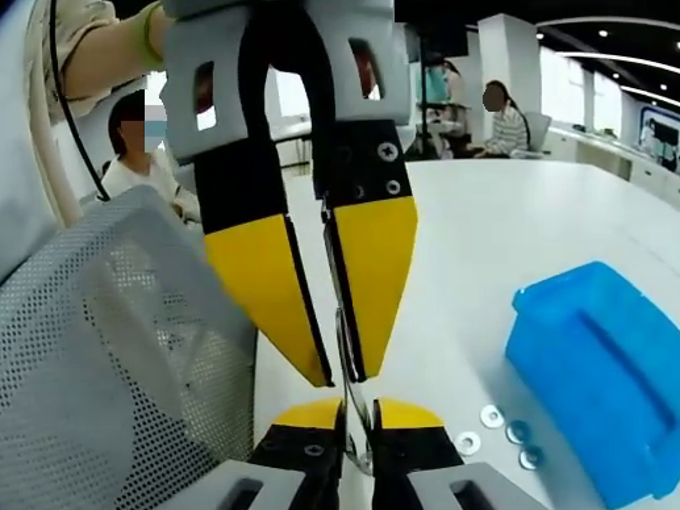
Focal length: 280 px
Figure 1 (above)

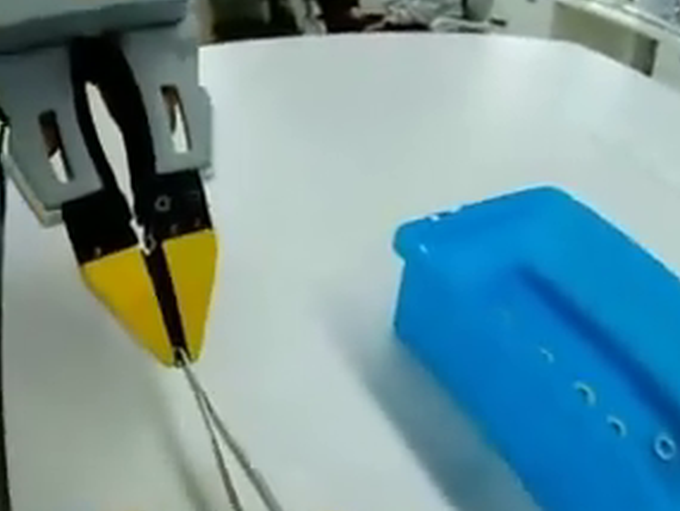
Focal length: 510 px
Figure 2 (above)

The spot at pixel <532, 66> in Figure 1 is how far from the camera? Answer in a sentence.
It's about 254.0 centimeters away.
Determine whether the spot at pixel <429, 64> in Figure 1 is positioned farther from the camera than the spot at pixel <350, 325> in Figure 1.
Yes
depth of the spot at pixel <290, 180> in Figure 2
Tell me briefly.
About 35.2 centimeters.
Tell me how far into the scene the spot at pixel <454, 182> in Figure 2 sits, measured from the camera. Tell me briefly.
37.0 centimeters, roughly.
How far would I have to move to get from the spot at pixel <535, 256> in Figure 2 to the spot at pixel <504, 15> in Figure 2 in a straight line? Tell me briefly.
About 330.4 centimeters, straight-line.
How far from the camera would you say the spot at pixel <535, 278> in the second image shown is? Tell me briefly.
Looks like 27.3 centimeters.
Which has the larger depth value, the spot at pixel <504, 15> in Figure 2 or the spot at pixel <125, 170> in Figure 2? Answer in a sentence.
The spot at pixel <504, 15> in Figure 2 sits farther back.
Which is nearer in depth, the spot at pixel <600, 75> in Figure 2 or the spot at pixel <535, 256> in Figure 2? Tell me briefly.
The spot at pixel <535, 256> in Figure 2, I think.
